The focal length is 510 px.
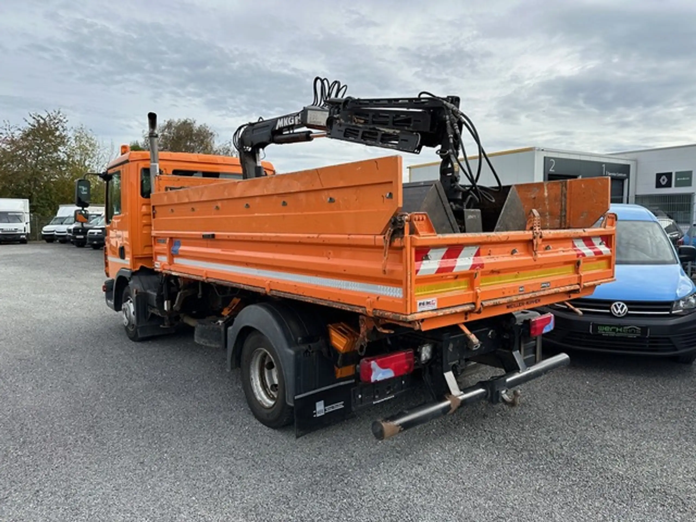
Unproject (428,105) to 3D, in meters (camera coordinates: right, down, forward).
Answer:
(0.64, -1.23, 4.05)

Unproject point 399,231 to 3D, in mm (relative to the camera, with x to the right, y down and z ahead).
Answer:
(279, -161, 2791)

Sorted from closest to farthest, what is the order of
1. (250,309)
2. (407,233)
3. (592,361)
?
1. (407,233)
2. (250,309)
3. (592,361)

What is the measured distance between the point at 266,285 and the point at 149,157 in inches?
138

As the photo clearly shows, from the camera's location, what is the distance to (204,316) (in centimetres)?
613

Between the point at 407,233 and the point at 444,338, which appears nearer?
the point at 407,233

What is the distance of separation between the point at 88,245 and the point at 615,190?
26420 mm

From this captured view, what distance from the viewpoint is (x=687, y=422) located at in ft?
13.3

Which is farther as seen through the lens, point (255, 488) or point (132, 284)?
point (132, 284)

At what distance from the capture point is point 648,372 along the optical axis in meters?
5.25

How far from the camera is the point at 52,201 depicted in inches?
1460

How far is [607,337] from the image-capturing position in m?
5.09

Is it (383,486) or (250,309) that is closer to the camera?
(383,486)

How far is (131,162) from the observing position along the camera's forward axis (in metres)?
6.50

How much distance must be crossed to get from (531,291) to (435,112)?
5.26 ft

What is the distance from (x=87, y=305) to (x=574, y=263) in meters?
8.92

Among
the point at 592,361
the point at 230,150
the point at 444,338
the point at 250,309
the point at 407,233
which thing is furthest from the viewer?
the point at 230,150

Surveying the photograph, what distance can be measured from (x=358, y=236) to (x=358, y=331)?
2.73 feet

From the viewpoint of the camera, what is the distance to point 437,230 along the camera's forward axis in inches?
139

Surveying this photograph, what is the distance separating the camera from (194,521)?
112 inches

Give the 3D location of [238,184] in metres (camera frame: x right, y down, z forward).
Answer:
(-0.90, -0.63, 4.20)

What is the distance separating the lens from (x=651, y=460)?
135 inches

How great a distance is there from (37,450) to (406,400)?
2897 millimetres
